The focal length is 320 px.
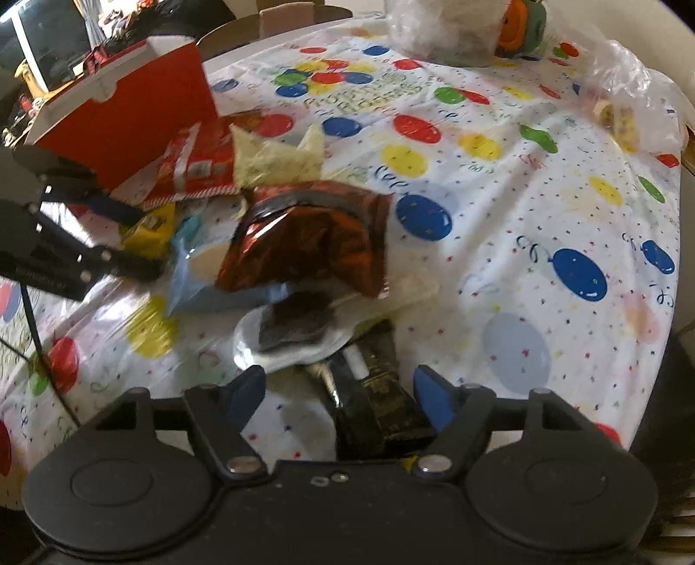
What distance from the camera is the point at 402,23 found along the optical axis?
1.119 feet

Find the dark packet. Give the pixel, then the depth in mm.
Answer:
(373, 404), 121 mm

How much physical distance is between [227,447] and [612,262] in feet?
0.883

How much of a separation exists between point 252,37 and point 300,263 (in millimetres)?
822

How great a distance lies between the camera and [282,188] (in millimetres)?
170

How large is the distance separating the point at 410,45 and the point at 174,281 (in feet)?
1.467

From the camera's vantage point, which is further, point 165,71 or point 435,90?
point 435,90

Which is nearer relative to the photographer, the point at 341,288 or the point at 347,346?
the point at 347,346

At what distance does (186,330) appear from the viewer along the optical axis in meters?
0.176

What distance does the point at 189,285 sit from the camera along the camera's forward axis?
17.0 cm

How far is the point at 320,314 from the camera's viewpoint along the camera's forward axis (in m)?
0.159

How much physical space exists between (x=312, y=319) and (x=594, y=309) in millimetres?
181

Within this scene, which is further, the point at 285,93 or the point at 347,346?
the point at 285,93

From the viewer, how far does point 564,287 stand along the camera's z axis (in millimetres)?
176

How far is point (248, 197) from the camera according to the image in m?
0.192

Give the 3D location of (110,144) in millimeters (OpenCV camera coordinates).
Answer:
(-221, -145, 228)

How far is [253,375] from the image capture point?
11.3cm

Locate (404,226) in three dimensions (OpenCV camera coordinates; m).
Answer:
(0.042, -0.045, 0.205)
